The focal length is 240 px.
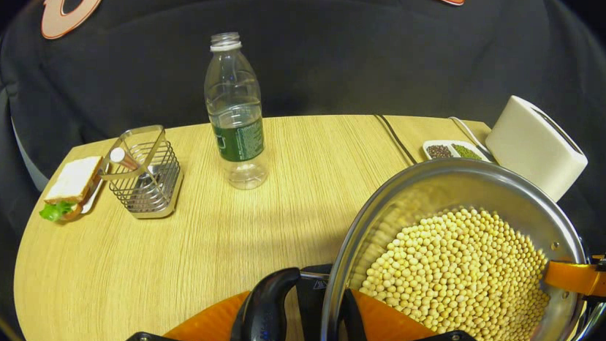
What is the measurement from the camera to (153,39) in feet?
1.016

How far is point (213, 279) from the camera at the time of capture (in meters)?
0.178

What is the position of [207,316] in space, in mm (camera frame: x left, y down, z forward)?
(47, 81, 86)

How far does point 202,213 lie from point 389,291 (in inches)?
8.34

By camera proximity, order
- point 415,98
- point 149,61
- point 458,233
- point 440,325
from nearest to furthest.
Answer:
point 440,325
point 458,233
point 149,61
point 415,98

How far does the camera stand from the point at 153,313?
0.142 meters

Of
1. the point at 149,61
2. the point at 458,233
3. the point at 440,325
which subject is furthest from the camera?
the point at 149,61

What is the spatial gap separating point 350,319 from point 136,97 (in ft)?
1.911

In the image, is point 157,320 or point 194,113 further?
point 194,113

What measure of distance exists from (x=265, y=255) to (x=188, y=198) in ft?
0.432

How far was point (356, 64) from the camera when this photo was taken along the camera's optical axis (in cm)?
41.5

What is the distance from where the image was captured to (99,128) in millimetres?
415

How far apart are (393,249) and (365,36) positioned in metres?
0.415

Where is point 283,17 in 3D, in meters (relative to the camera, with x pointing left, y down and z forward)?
(0.030, -0.304, 0.327)

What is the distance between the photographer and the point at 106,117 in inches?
15.88

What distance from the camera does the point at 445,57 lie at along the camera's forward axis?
39.9 centimetres

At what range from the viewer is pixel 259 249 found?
0.211 metres

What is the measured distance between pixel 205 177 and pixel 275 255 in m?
0.162

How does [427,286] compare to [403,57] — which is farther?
[403,57]

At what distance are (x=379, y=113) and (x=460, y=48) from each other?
0.285 meters

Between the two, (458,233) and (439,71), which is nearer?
(458,233)

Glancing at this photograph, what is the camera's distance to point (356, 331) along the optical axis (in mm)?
77

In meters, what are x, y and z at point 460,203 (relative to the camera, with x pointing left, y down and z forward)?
(-0.145, 0.032, 0.177)
